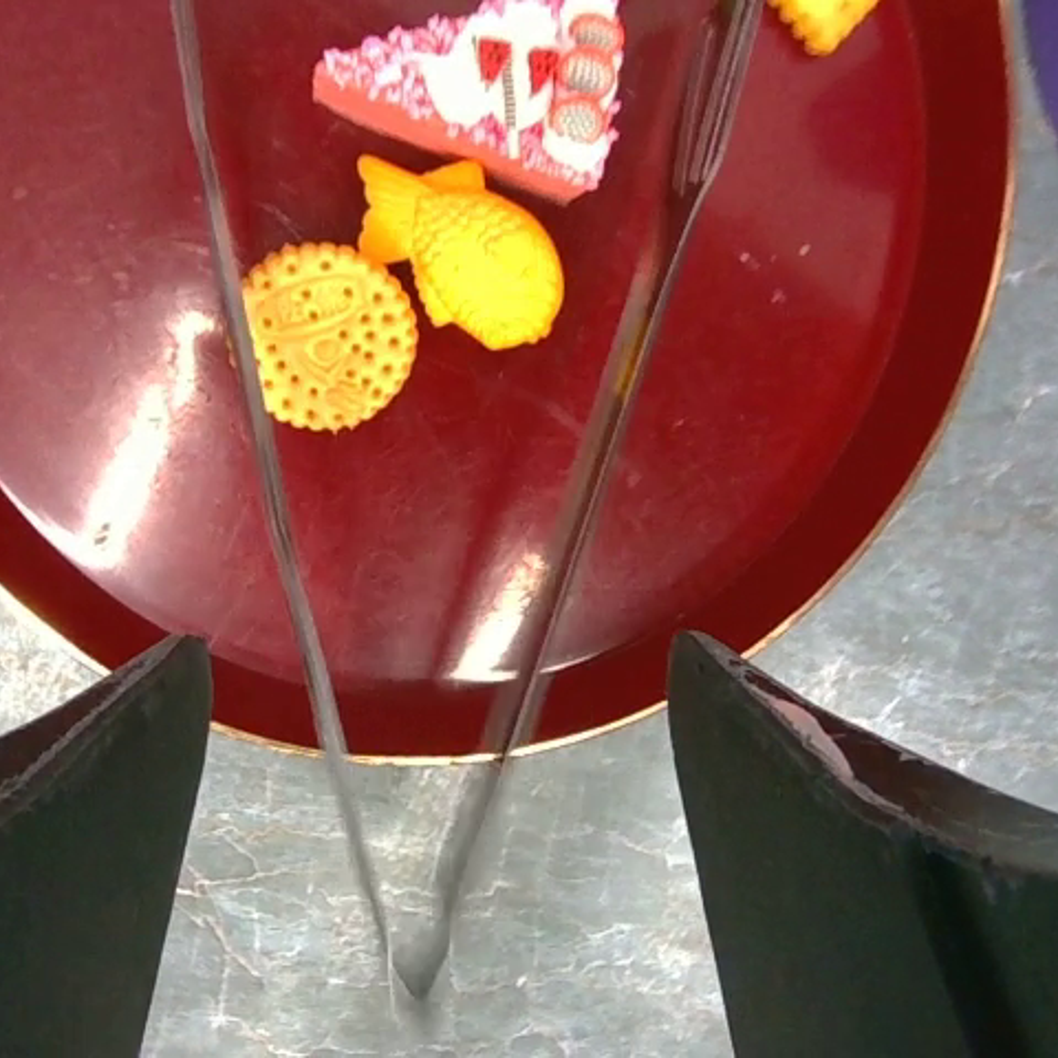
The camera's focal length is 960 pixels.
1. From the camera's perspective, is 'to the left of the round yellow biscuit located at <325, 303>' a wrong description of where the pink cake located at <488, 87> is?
Yes.
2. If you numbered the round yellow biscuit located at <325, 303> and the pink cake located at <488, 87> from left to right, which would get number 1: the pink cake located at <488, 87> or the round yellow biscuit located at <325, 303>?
The round yellow biscuit.
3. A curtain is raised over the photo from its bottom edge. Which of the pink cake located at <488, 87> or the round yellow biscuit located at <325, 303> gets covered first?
The round yellow biscuit.
